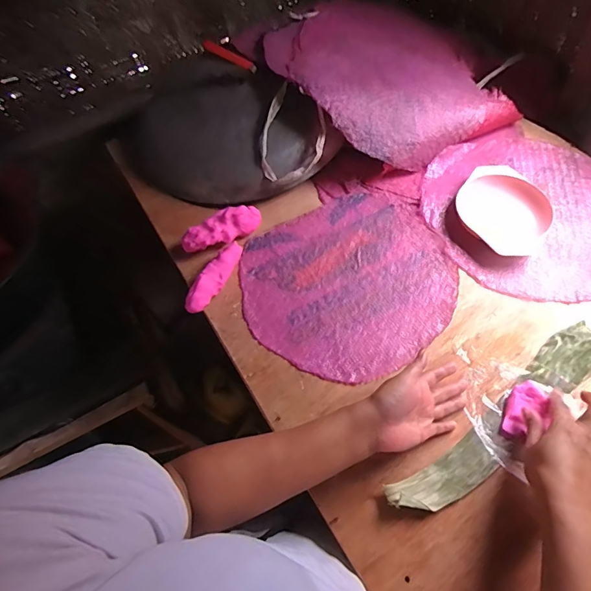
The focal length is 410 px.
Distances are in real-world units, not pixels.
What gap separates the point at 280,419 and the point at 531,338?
36.8cm

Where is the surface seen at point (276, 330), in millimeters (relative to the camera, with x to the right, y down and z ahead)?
(-29, 52, 607)

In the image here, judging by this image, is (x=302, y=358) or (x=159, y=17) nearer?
(x=302, y=358)

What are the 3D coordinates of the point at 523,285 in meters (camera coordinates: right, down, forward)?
(0.346, -0.015, 0.616)

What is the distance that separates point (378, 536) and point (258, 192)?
562 millimetres

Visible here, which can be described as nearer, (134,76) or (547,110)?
(547,110)

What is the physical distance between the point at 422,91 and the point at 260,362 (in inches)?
22.49

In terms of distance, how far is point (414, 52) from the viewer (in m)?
0.847

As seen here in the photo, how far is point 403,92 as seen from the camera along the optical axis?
28.70 inches

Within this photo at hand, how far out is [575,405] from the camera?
520 mm

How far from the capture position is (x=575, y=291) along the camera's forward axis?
23.74 inches

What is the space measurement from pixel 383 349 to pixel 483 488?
0.204m

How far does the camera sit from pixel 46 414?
883 mm

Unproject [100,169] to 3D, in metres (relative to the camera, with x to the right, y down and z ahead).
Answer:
(-0.543, -0.350, 1.126)

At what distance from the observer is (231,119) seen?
74.4 cm

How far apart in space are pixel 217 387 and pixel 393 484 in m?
1.059

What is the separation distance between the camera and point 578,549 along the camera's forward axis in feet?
1.176

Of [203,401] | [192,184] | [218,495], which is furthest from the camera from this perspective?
[203,401]

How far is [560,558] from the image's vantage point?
0.359 metres

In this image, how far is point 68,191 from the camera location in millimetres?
1074

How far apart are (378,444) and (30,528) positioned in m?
0.330

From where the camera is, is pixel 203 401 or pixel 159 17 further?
pixel 203 401

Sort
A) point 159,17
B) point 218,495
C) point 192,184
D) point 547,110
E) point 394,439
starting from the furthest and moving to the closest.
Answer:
point 159,17 > point 547,110 > point 192,184 > point 394,439 > point 218,495
